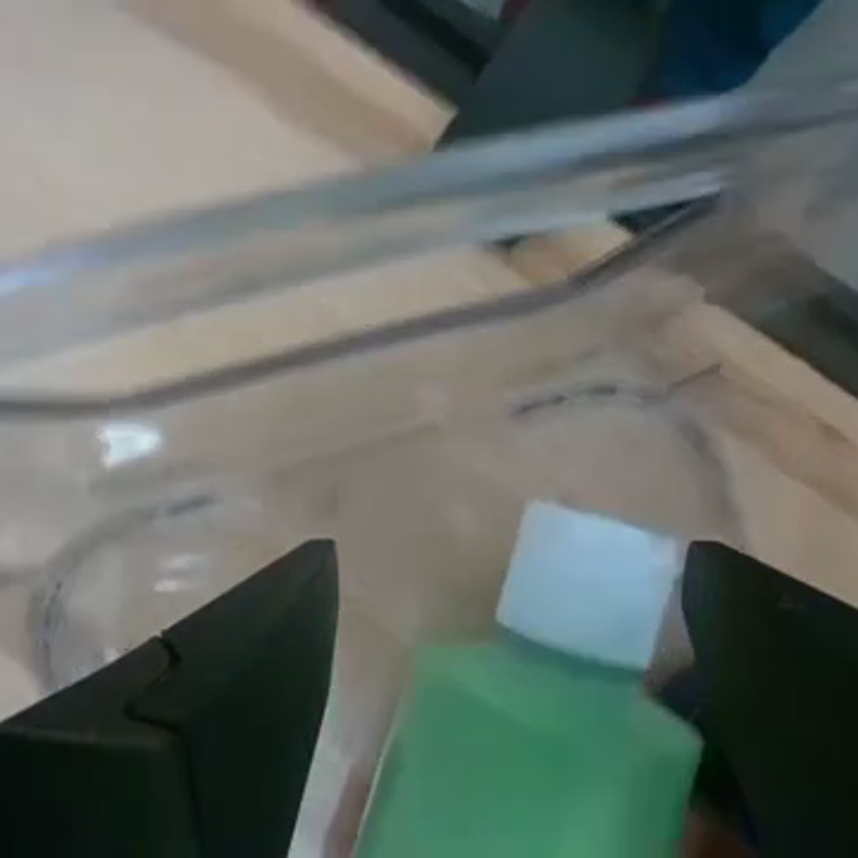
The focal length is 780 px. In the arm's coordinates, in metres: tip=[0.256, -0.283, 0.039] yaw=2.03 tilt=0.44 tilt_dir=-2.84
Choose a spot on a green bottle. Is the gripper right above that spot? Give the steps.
Green bottle: at (530, 740)
Spot straight below the gripper: (506, 558)
Error right in the image ≈ 0.001 m
Error up in the image ≈ -0.025 m
Image right, in the arm's axes = (cos(yaw), sin(yaw)) = (cos(2.03), sin(2.03)) = (-0.443, 0.896)
Image up, in the arm's axes = (-sin(yaw), cos(yaw)) = (-0.896, -0.443)
Move = error right × image right + error up × image up = 0.001 × (-0.443, 0.896) + (-0.025) × (-0.896, -0.443) = (0.022, 0.012) m
Goal = tip + move = (0.256, -0.283) + (0.022, 0.012) = (0.278, -0.271) m
Distance to move = √(0.022² + 0.012²) = 0.025 m
Lined up (within 0.02 m)? 0.025 ≥ 0.02, so no
